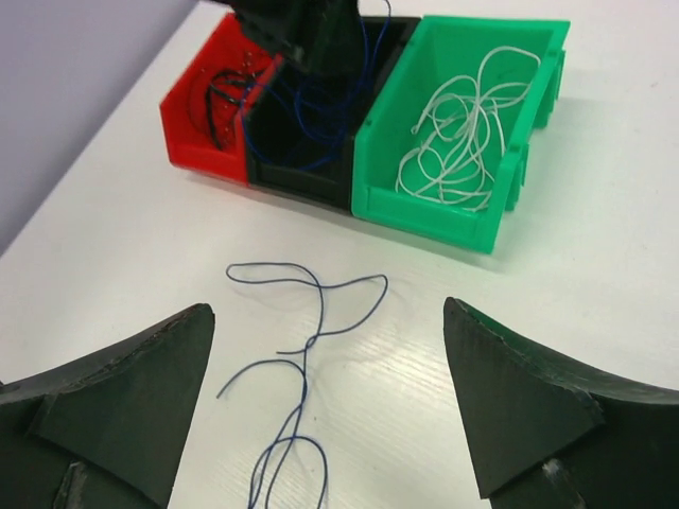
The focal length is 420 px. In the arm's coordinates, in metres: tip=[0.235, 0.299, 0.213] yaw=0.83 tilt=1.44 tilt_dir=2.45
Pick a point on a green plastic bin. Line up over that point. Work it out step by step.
Green plastic bin: pixel (447, 47)
Going straight down, the gripper lands at: (425, 413)
Offset right in the image ≈ 0.066 m
Offset up in the image ≈ 0.287 m
Image right, in the arm's axes = (cos(yaw), sin(yaw)) = (cos(0.83), sin(0.83)) = (0.675, 0.738)
Image up, in the arm's axes = (-sin(yaw), cos(yaw)) = (-0.738, 0.675)
Move = offset right × image right + offset up × image up = 0.066 × (0.675, 0.738) + 0.287 × (-0.738, 0.675) = (-0.167, 0.242) m
Target = tip + move = (0.235, 0.299) + (-0.167, 0.242) = (0.068, 0.541) m
Distance to move = √((-0.167)² + 0.242²) = 0.294 m
Already lined up (within 0.02 m)? 0.294 ≥ 0.02, so no
